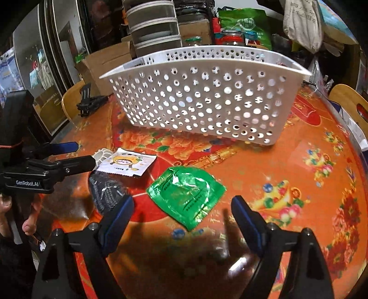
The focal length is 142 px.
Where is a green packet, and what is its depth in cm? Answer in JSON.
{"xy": [188, 196], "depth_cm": 14.7}
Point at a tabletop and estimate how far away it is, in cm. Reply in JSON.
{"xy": [287, 165], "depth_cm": 15.9}
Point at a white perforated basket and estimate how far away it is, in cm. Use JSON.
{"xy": [207, 101], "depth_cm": 15.5}
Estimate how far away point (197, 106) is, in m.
0.164
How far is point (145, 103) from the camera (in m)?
0.193
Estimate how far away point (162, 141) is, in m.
0.232
